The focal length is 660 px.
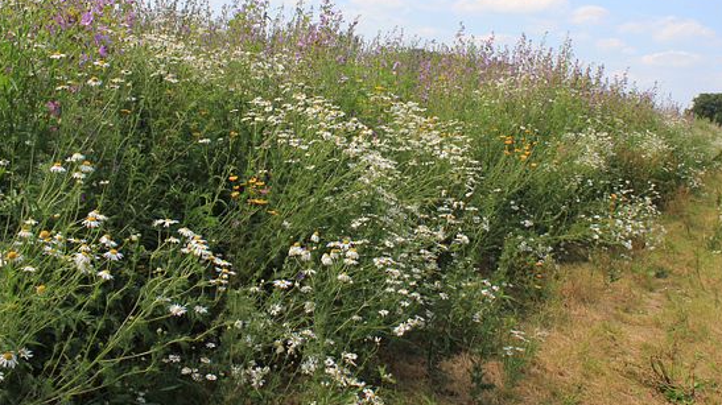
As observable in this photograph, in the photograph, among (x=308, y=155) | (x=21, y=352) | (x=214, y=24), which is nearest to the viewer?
(x=21, y=352)

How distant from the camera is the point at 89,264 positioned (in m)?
2.15

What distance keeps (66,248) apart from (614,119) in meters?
8.34

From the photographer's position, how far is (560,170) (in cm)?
606

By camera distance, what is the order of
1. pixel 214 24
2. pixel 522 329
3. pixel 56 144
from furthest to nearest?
1. pixel 214 24
2. pixel 522 329
3. pixel 56 144

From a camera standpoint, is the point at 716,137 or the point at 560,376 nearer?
the point at 560,376

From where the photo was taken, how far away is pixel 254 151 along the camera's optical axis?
374 centimetres

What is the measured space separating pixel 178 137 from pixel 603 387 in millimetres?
2775

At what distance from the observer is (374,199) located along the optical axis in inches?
146

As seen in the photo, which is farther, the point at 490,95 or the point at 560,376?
the point at 490,95

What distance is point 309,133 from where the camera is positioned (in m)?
3.86

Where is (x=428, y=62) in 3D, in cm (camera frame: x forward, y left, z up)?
(868, -90, 187)

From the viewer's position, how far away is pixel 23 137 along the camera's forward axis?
2.89 meters

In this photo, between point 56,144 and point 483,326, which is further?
point 483,326

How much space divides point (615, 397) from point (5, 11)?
13.1ft

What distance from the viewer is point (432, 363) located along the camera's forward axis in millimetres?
3718

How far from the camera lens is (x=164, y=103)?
3816 millimetres

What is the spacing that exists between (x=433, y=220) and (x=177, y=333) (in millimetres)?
2250

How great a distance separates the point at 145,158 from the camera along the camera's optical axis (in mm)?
3287

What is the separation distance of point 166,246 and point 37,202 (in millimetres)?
717

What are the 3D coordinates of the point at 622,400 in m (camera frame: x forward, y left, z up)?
(3.67, -1.47, -1.12)

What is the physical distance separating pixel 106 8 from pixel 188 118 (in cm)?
102

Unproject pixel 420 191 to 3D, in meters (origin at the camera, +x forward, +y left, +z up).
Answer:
(4.32, -0.39, 0.07)
